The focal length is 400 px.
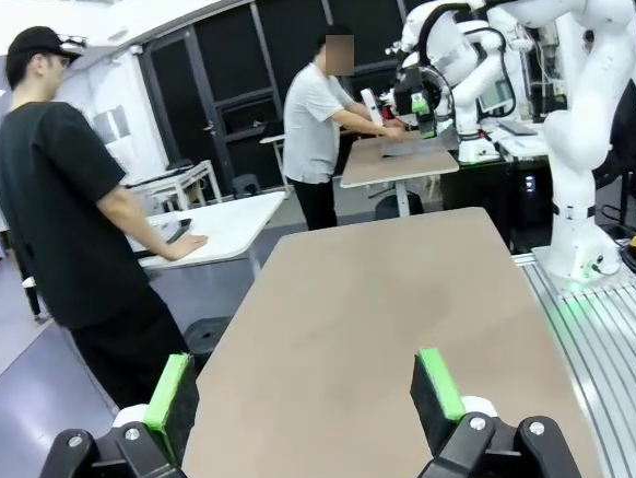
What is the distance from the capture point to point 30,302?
3122 mm

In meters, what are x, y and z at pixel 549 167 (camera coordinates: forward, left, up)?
(2.448, -1.637, 0.512)

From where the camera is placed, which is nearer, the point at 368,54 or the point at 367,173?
the point at 367,173

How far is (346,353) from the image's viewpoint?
622 mm

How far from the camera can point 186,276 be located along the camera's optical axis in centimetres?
348.5

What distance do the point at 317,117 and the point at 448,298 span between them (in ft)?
5.15

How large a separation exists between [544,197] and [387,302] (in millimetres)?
2404

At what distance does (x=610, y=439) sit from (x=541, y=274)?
512 mm

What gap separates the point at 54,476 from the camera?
72mm

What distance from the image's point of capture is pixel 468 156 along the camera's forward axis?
1.86 metres

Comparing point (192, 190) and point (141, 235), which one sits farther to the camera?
point (192, 190)

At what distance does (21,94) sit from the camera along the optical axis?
0.91m

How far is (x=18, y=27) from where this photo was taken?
2.85 metres

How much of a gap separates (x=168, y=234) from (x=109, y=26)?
177.98 inches

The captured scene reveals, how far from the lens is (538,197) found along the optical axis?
2555 mm

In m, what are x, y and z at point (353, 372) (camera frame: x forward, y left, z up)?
(0.578, -0.055, -0.202)

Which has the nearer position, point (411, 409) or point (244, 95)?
point (411, 409)
